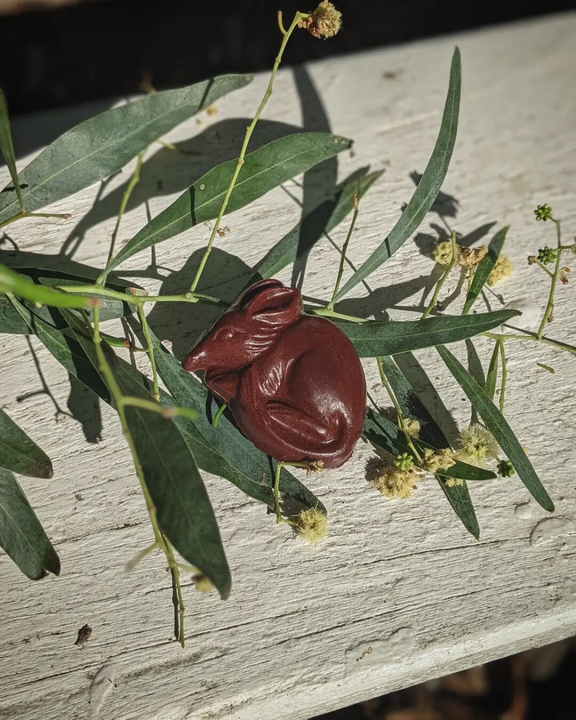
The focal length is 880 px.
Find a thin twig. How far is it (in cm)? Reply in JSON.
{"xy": [243, 148], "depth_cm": 20.6}
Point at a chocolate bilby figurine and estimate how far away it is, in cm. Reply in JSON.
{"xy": [284, 376], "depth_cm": 20.1}
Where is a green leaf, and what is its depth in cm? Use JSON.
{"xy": [168, 473], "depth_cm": 18.4}
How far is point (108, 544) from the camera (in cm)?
22.0
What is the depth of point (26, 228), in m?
0.239
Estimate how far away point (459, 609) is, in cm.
21.5
